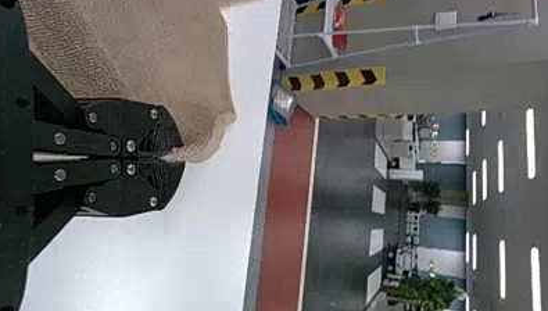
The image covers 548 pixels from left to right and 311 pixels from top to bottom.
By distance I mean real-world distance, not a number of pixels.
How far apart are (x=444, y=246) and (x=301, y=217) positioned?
12.363m

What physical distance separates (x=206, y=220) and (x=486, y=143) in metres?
10.716

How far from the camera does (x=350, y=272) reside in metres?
4.699

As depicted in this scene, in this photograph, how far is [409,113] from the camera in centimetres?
258.1

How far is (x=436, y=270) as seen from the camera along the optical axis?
12399 millimetres

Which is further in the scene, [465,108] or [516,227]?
[516,227]

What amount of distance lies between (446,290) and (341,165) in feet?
20.633

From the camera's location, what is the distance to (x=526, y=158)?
5.320 m

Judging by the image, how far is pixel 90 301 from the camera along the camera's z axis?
0.293m

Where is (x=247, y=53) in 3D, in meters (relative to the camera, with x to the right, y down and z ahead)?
(-0.045, -0.174, 0.517)

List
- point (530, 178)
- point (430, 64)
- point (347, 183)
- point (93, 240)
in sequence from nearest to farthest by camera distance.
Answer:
1. point (93, 240)
2. point (430, 64)
3. point (347, 183)
4. point (530, 178)

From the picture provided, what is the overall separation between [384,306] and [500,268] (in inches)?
111.55

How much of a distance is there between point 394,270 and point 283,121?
310.37 inches

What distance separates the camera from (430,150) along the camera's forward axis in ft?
41.299

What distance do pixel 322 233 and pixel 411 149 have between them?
5.982 meters

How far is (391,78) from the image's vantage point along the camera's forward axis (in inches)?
79.12

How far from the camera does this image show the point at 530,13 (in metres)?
1.674

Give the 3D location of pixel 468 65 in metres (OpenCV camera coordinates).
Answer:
(1.182, -0.545, 1.779)

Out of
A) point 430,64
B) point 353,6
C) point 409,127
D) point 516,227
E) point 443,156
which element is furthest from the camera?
point 443,156

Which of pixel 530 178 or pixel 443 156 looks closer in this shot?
pixel 530 178

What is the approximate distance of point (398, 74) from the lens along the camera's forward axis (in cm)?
198.0

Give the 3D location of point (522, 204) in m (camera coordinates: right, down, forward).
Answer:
(4.673, 0.930, 5.451)

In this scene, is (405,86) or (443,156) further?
(443,156)
